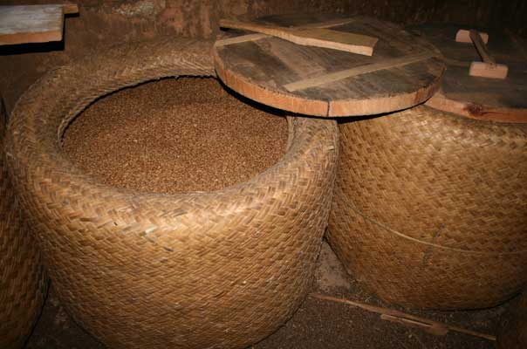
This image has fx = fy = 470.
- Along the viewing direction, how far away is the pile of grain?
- About 1.67 metres
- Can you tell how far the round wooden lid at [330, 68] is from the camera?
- About 1.36 metres
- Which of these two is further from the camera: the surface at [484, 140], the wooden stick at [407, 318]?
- The wooden stick at [407, 318]
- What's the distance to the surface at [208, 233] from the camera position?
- About 1.15 metres
